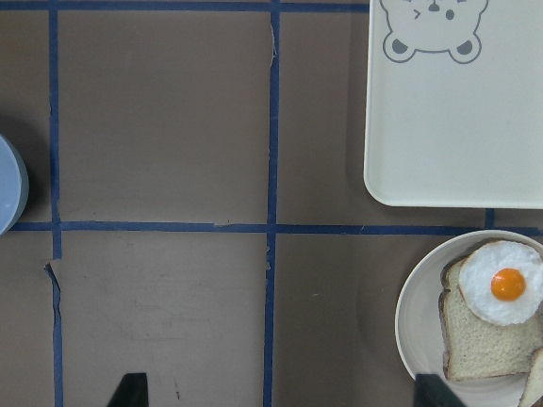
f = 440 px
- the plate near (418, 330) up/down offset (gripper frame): 9.3 centimetres down
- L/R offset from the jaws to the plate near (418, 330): 17.9 centimetres right
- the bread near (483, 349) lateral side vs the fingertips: Right
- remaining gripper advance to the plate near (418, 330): 31.8 centimetres
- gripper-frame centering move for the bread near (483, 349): 24.3 centimetres right / 10.8 centimetres down
